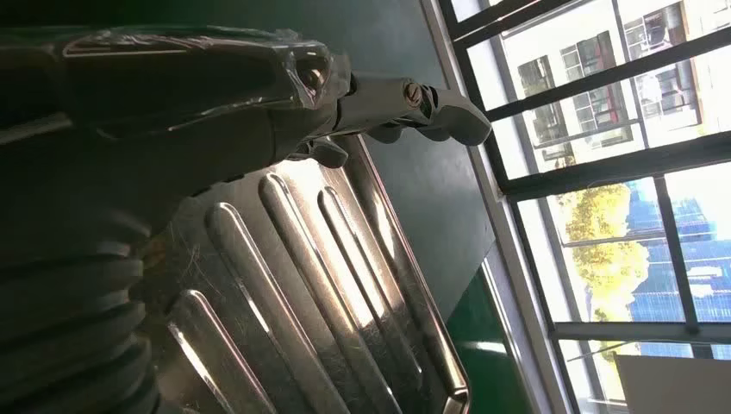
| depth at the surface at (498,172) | 2069mm |
